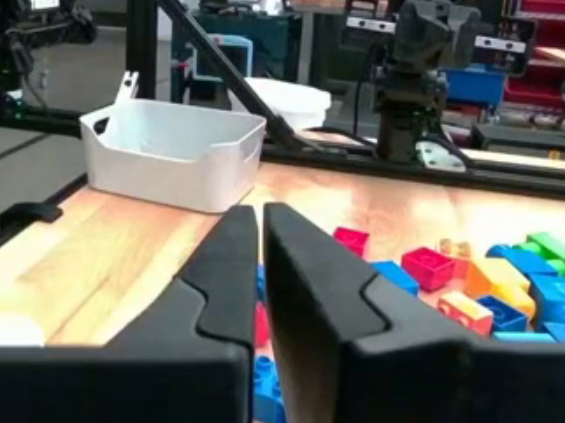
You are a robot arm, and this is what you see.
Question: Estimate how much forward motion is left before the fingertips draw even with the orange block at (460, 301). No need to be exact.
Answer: Close to 0.24 metres.

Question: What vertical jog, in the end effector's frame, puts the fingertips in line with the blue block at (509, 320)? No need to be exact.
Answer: The TCP, moving up or down in the gripper's frame to center on the blue block at (509, 320), needs to go 0.22 metres down.

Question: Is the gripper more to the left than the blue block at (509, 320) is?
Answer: Yes

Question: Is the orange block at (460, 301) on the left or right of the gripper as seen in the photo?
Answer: Right!

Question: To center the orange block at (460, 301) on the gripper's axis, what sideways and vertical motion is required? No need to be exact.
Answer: Go 0.17 metres to the right and 0.20 metres down.

